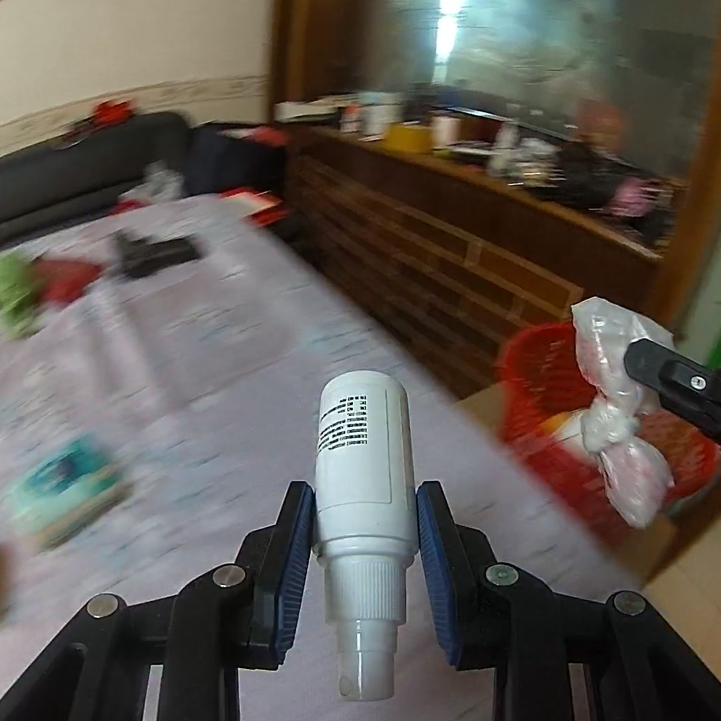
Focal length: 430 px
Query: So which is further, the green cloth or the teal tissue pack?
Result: For the green cloth versus the teal tissue pack, the deeper object is the green cloth.
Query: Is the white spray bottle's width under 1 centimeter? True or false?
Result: false
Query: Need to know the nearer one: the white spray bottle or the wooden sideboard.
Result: Looking at the white spray bottle and the wooden sideboard, what sits nearer the lens is the white spray bottle.
